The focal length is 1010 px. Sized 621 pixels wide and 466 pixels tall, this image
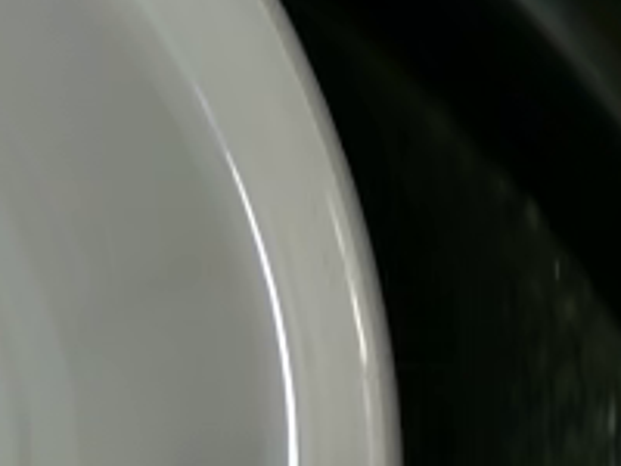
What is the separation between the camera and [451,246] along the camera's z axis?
10.2 centimetres

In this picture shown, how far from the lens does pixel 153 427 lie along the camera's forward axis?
0.342 ft

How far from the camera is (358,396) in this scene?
96 millimetres

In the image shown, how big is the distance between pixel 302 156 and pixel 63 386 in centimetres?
3.7

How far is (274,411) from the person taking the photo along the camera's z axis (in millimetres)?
99

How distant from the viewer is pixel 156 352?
10.4 cm

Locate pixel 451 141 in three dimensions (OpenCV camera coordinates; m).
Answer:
(0.014, -0.009, 0.102)

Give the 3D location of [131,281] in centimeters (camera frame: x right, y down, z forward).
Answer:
(-1.9, 0.5, 10.5)

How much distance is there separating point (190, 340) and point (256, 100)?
0.03 metres

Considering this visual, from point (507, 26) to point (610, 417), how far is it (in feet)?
0.13

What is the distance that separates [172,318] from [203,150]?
0.057ft

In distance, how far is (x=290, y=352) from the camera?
0.10m

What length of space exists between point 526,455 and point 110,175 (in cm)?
5.1

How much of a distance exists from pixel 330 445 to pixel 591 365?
1.08 inches

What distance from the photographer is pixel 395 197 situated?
0.341ft

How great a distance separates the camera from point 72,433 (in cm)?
10.7

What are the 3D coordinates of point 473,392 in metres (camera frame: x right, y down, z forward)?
(0.017, 0.017, 0.103)

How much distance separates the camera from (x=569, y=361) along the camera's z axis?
0.10m
